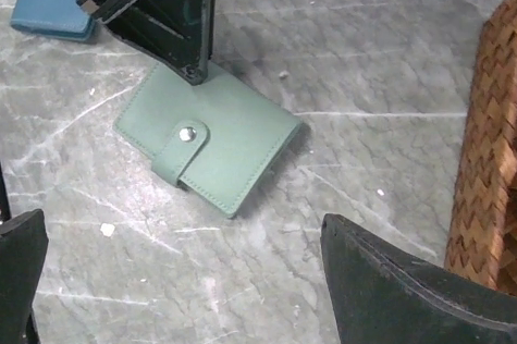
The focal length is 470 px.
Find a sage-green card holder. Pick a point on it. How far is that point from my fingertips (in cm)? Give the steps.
Where the fingertips would meet: at (179, 226), depth ~ 14.9 cm
Sage-green card holder: at (210, 131), depth ~ 30.6 cm
Forward = object depth - fingertip depth = 30.6 - 14.9 = 15.7 cm
Right of the fingertips ~ 1.4 cm
Down from the fingertips ~ -4.2 cm
Straight-line distance = sqrt(forward**2 + right**2 + down**2) = sqrt(15.7**2 + 1.4**2 + (-4.2)**2) = 16.3 cm
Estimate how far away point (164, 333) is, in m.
0.309
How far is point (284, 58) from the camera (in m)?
0.318
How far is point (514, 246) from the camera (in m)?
0.261
